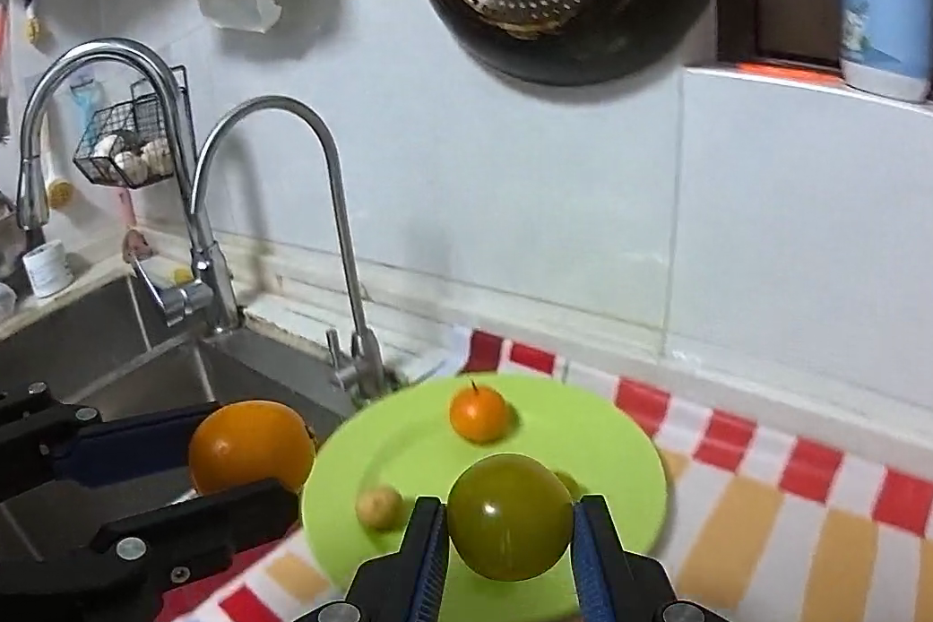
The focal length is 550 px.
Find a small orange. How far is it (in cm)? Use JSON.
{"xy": [476, 414], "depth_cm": 36.2}
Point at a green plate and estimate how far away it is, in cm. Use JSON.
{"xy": [617, 466], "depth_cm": 33.5}
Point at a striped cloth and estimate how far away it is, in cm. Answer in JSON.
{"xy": [904, 556], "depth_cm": 26.2}
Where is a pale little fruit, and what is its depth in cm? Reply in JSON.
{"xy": [377, 506], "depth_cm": 29.3}
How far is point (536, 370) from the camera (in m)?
0.436
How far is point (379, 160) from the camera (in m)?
0.468
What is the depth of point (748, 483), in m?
0.334
